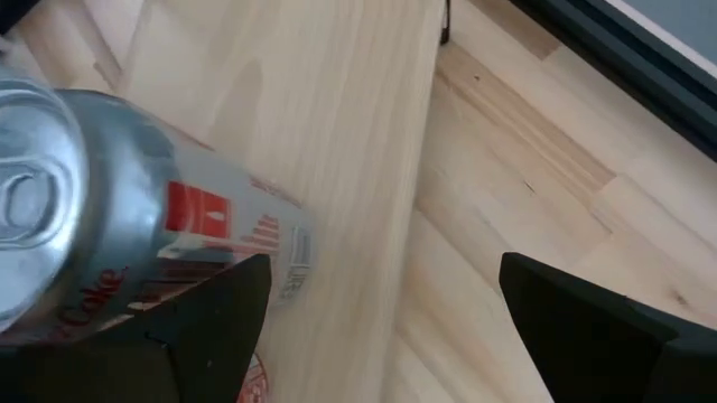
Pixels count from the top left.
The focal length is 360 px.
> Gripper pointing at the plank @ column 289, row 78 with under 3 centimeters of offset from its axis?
No.
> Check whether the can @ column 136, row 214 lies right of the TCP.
No.
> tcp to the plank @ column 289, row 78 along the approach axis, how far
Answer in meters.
About 0.119 meters.
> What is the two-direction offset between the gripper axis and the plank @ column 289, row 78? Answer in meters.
Left: 0.048 meters and up: 0.050 meters.
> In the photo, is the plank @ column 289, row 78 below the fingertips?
No.
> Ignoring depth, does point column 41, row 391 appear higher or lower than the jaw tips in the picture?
Lower.
